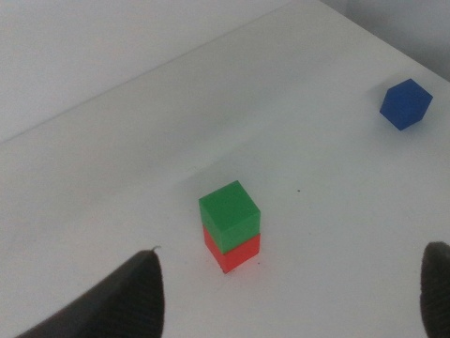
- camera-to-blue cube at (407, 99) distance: 63.8 centimeters
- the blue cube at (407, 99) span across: 7.1 centimeters
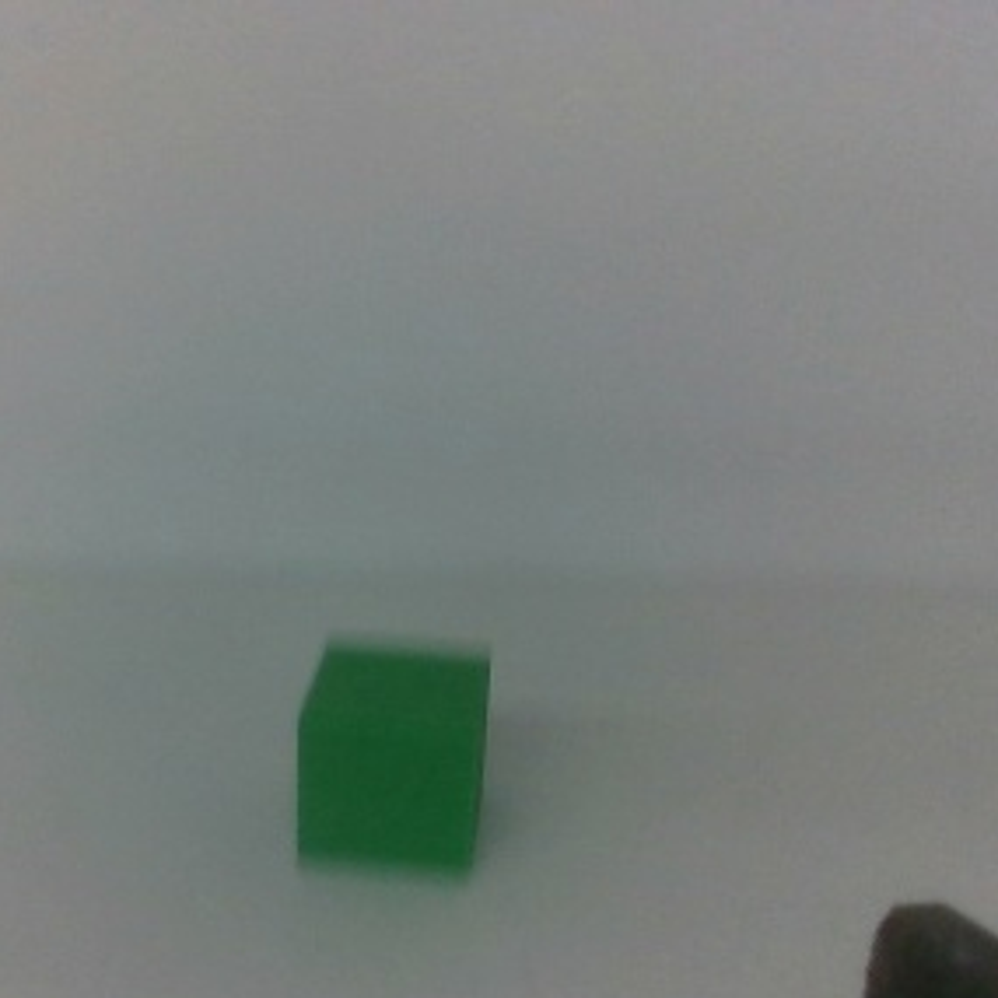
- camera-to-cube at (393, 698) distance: 45.1 centimeters
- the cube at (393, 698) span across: 5.2 centimeters
